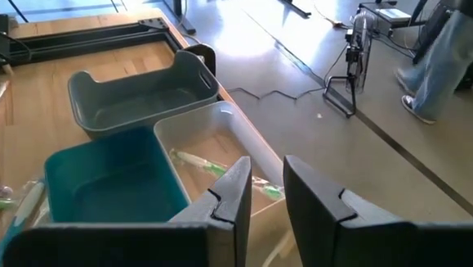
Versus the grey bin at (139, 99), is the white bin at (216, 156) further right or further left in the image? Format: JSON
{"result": "right"}
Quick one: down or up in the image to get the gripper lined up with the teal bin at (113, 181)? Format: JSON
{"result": "down"}
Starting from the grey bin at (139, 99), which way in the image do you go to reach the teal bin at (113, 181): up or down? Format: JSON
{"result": "down"}
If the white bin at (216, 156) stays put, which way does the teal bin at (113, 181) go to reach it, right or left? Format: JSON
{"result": "right"}
